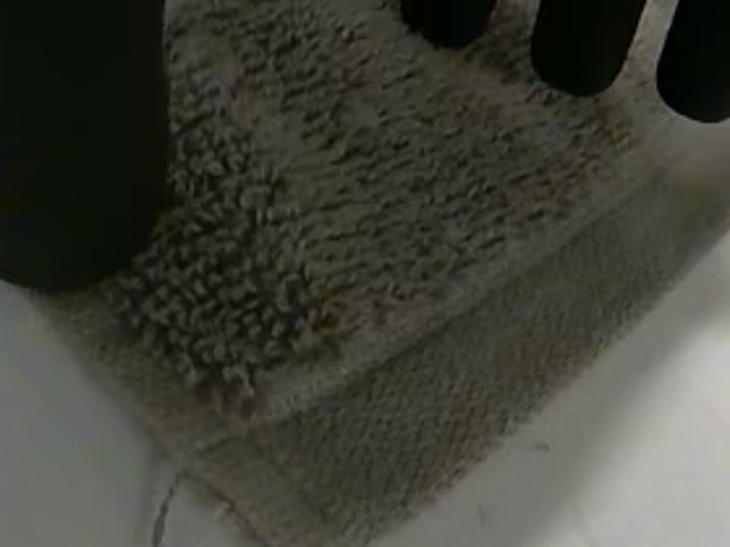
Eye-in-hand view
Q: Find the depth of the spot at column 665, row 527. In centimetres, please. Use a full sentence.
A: The range from the camera to the spot at column 665, row 527 is 13 centimeters.
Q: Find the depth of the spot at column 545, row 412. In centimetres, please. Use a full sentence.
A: The range from the camera to the spot at column 545, row 412 is 13 centimeters.
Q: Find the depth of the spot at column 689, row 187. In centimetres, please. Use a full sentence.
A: The range from the camera to the spot at column 689, row 187 is 17 centimeters.
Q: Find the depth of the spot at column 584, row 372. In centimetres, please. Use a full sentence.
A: The range from the camera to the spot at column 584, row 372 is 14 centimeters.
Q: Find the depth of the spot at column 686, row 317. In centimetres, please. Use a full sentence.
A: The range from the camera to the spot at column 686, row 317 is 16 centimeters.
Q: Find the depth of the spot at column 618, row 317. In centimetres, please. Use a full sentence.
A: The range from the camera to the spot at column 618, row 317 is 15 centimeters.
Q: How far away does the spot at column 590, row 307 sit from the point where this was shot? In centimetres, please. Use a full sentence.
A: The depth of the spot at column 590, row 307 is 14 centimeters.
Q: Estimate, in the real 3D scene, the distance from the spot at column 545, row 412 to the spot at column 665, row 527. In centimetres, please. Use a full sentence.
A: Measured point to point, the spot at column 545, row 412 and the spot at column 665, row 527 are 2 centimeters apart.
